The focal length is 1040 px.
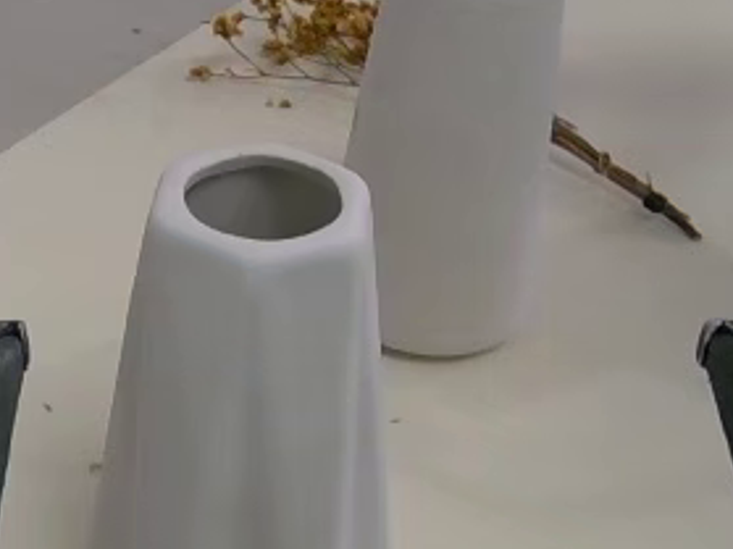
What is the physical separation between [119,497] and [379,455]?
5.7 cm

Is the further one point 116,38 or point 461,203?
point 116,38

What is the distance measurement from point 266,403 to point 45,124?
0.338 meters

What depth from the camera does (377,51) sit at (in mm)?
336

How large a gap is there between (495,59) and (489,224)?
0.057m

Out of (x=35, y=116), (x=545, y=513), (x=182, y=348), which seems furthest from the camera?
(x=35, y=116)

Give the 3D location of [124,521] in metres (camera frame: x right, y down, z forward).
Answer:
(-0.052, 0.053, 0.218)

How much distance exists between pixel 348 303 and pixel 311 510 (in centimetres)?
4.6

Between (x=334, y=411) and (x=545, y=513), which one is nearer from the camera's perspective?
(x=334, y=411)

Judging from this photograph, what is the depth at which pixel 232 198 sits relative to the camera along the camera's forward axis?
0.201 m

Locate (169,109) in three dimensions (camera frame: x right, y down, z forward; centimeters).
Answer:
(-9.8, -8.3, 50.9)

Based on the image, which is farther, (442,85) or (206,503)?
(442,85)

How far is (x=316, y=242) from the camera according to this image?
0.597 feet

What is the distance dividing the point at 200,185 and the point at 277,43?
0.399m

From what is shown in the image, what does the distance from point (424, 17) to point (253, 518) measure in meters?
0.176

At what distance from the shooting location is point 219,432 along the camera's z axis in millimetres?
194

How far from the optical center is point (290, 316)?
0.605 feet

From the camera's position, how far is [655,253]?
44.2 centimetres

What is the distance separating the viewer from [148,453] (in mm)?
203

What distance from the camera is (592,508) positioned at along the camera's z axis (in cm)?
32.0

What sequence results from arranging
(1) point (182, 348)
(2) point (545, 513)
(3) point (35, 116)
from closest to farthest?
(1) point (182, 348) < (2) point (545, 513) < (3) point (35, 116)

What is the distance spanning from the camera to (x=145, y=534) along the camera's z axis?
0.696ft

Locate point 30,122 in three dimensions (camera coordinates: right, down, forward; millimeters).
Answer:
(-162, -74, 487)
